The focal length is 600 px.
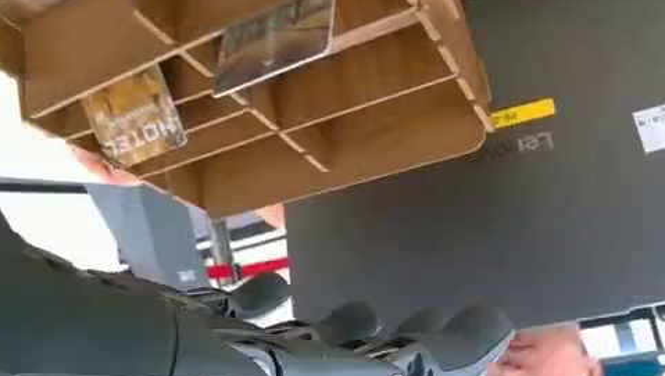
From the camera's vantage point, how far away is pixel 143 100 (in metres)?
0.305

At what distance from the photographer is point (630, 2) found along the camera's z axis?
407 mm

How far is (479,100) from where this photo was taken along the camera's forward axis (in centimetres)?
31.0

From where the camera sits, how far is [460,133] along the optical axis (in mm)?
334

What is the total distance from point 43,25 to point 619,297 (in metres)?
0.363

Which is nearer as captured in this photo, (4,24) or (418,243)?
(4,24)

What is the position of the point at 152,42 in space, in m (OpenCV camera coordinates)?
(-0.081, -0.066, 0.275)

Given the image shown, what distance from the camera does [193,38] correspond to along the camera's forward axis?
0.264 metres

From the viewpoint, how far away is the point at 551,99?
16.24 inches

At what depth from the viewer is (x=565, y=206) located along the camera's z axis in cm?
39.0

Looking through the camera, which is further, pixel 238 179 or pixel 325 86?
pixel 238 179

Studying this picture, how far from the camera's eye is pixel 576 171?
0.393m

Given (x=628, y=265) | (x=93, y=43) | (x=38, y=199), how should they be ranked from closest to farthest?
(x=93, y=43) < (x=628, y=265) < (x=38, y=199)

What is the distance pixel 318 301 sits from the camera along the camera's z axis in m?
0.445

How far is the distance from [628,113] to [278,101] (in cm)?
23.5

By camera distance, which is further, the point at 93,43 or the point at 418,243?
the point at 418,243

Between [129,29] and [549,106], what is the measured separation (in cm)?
27.9

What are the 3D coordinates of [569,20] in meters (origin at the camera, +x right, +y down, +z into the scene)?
(0.173, -0.122, 0.422)

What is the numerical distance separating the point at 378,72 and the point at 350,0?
50mm

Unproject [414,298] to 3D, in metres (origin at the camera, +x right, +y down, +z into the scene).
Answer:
(0.057, 0.077, 0.416)

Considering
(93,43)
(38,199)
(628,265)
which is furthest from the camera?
(38,199)

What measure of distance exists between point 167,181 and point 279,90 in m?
0.108

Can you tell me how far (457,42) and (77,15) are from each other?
19.0cm
